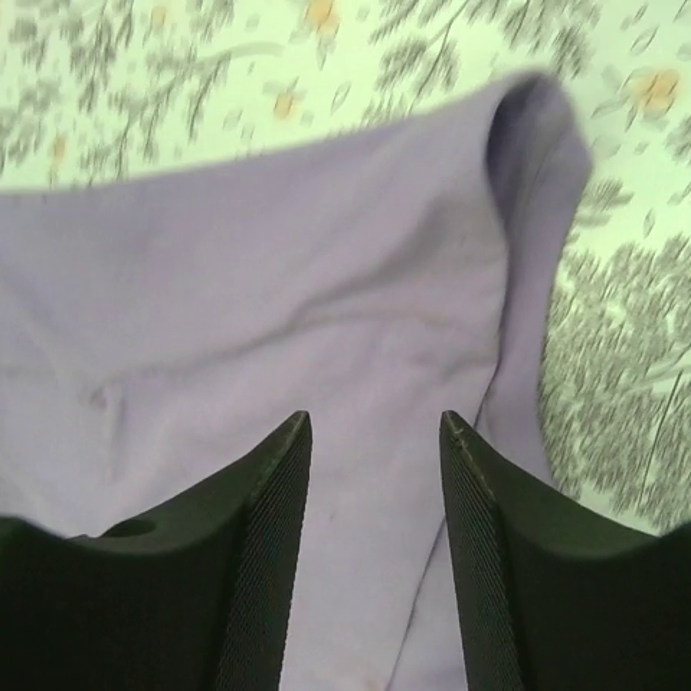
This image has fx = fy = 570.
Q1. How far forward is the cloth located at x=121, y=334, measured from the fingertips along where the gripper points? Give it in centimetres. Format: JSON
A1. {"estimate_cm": 12.4}

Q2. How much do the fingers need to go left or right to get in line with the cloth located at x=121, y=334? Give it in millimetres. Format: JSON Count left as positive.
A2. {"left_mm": 140}

